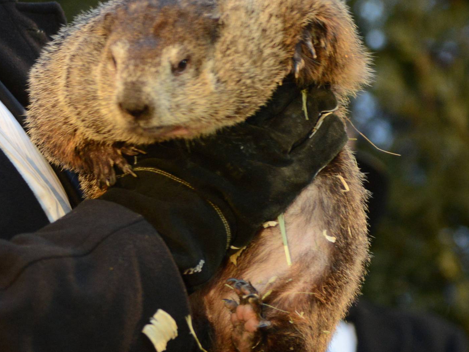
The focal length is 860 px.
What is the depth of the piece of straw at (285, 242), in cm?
238.5
